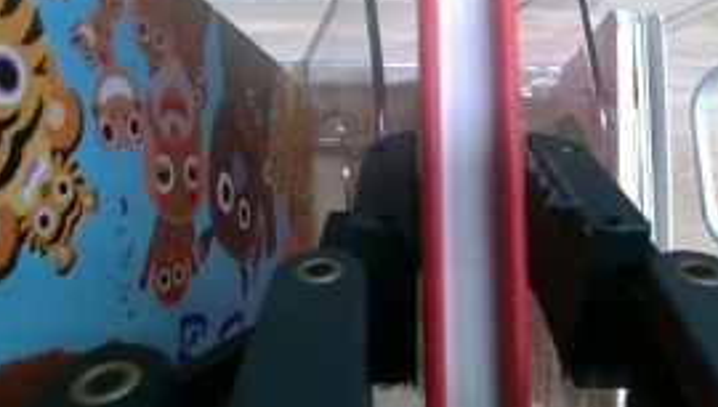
What distance separates the blue book seen at (9,121) from the camera?
Options: 16.1 centimetres | 8.7 centimetres
Answer:
8.7 centimetres
Give me the range from the camera to pixel (280,190).
Options: 86.1 centimetres | 168.0 centimetres | 22.6 centimetres | 44.1 centimetres
Answer:
22.6 centimetres
Pick the nearer of pixel (618,131) and pixel (586,267).
Options: pixel (618,131) | pixel (586,267)
Answer:
pixel (586,267)
From this vantage point, how far off is pixel (259,1)?
Options: 16.0 centimetres | 30.0 centimetres
Answer:
30.0 centimetres
please estimate depth for pixel (30,57)
Options: 18.2 centimetres | 2.4 centimetres | 4.7 centimetres | 9.2 centimetres
Answer:
9.2 centimetres
How far into the scene is pixel (557,121), counting from the camera?
Options: 26.3 centimetres | 9.9 centimetres | 42.9 centimetres | 16.1 centimetres
Answer:
26.3 centimetres
Could you tell me how far apart the blue book seen at (9,121) and pixel (586,267) really are?
Options: 13.1 centimetres | 20.4 centimetres | 31.7 centimetres | 8.4 centimetres
Answer:
8.4 centimetres
Find the real distance, not the image one, between pixel (618,131) and pixel (557,121).
Options: 6.8 centimetres | 3.6 centimetres
Answer:
6.8 centimetres
